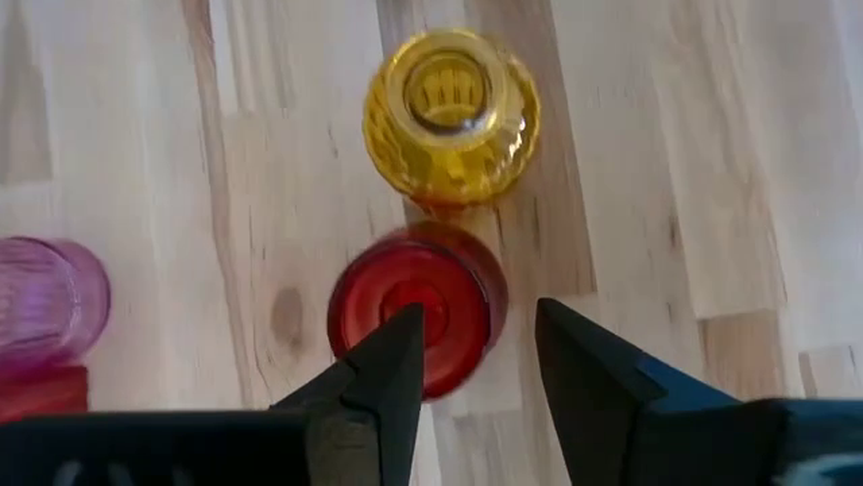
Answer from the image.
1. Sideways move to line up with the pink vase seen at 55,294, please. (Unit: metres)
Left: 0.184 m.
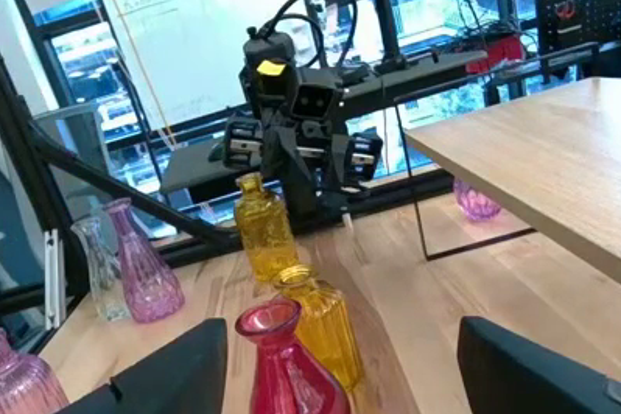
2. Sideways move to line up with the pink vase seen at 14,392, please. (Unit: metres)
Left: 0.203 m.
